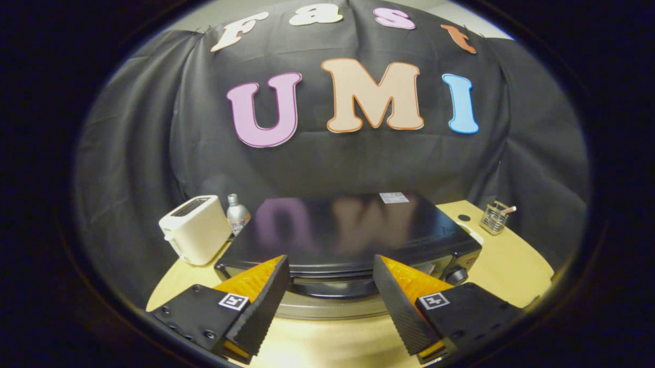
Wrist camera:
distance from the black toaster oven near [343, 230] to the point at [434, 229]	0.12 meters
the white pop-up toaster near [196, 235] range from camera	0.33 meters
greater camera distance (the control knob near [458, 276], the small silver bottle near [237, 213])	the small silver bottle
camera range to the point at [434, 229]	0.19 meters
